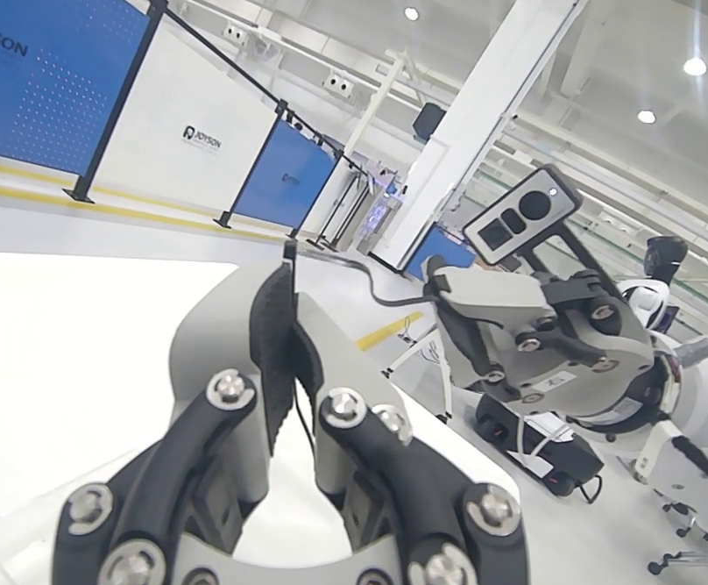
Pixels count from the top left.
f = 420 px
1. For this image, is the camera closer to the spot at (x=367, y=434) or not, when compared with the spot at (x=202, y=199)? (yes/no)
Yes
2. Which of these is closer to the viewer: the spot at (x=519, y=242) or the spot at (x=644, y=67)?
The spot at (x=519, y=242)
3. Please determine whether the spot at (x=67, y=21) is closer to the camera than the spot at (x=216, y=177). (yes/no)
Yes
